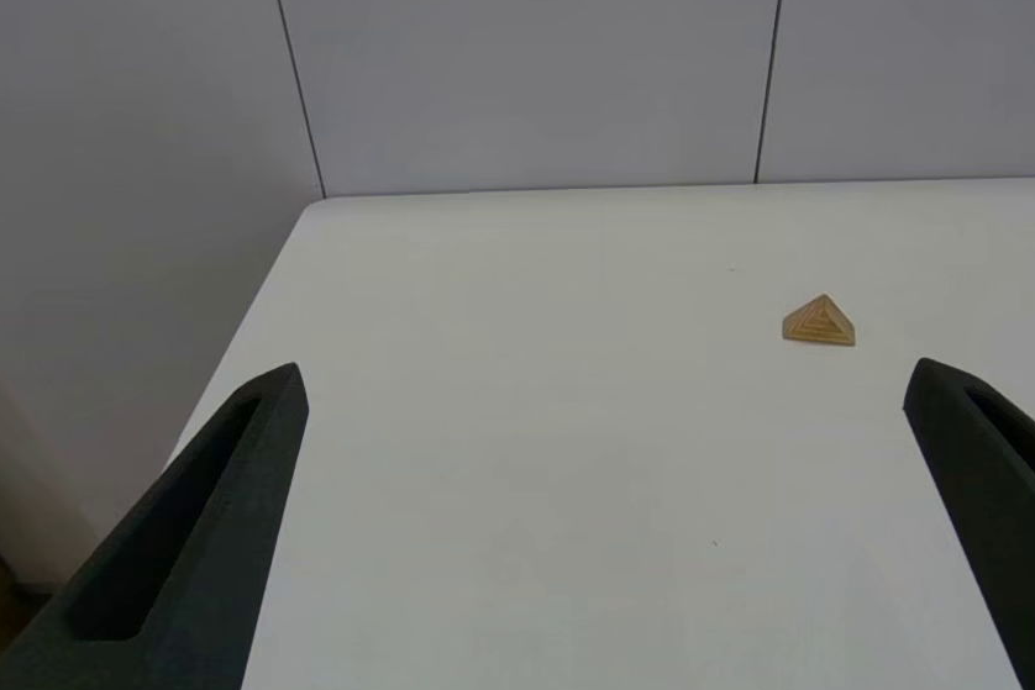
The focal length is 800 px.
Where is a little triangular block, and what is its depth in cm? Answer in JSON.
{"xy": [814, 325], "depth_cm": 53.9}
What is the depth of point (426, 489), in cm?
44.5
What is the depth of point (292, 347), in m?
0.549
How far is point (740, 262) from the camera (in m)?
0.625
